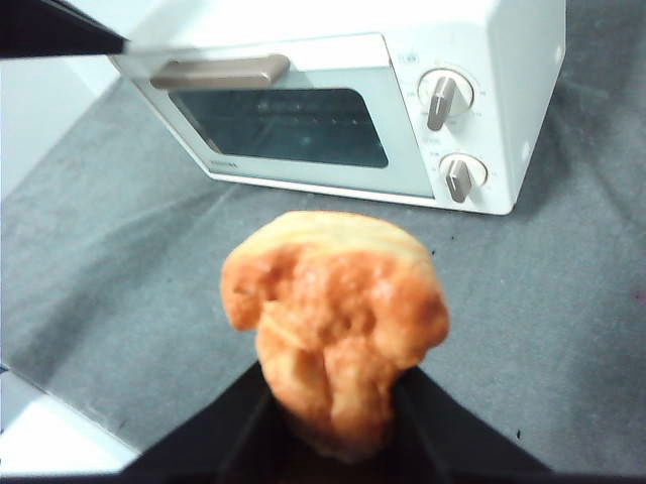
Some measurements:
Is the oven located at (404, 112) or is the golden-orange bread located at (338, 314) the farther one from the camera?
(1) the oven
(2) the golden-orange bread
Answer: (1) the oven
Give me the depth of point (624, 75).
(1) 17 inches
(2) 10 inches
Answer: (1) 17 inches
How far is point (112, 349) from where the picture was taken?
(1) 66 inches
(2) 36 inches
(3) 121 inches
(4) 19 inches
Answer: (4) 19 inches
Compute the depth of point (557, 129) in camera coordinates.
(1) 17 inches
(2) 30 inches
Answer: (1) 17 inches
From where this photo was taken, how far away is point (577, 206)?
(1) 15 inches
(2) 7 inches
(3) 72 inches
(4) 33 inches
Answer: (1) 15 inches
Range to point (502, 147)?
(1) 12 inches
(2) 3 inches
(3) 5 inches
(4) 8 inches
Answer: (1) 12 inches
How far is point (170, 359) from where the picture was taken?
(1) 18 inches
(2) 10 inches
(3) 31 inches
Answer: (1) 18 inches
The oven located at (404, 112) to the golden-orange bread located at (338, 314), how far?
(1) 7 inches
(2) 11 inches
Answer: (2) 11 inches
